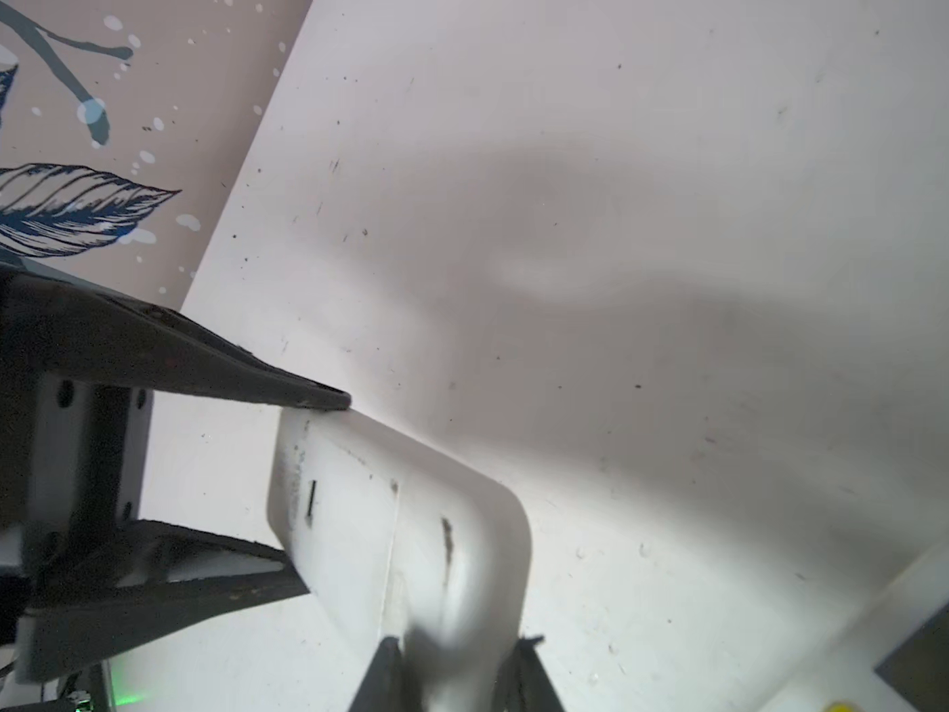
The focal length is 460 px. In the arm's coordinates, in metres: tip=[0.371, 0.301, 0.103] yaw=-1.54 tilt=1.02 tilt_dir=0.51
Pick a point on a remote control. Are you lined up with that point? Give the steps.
Remote control: at (427, 520)
Spot straight below the gripper: (451, 660)
Gap right in the image ≈ 0.004 m
Gap up in the image ≈ 0.025 m
Image right, in the arm's axes = (cos(yaw), sin(yaw)) = (cos(-1.54), sin(-1.54)) = (0.031, -1.000)
Image up, in the arm's axes = (-sin(yaw), cos(yaw)) = (1.000, 0.031)
Move = gap right × image right + gap up × image up = 0.004 × (0.031, -1.000) + 0.025 × (1.000, 0.031) = (0.025, -0.003) m
New position = tip + move = (0.371, 0.301) + (0.025, -0.003) = (0.396, 0.298) m
Distance to move = √(0.025² + (-0.003)²) = 0.025 m
Lined up (within 0.02 m)? 0.025 ≥ 0.02, so no
